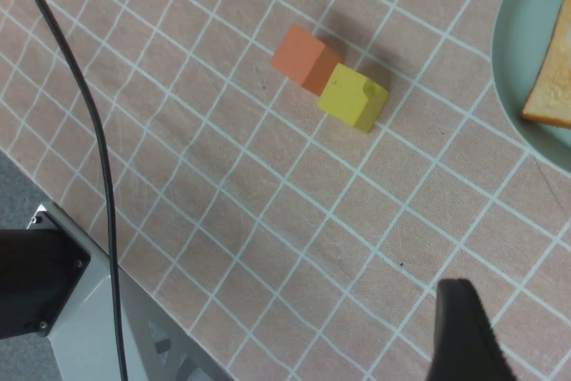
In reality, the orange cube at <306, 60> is 4.6 cm wide.
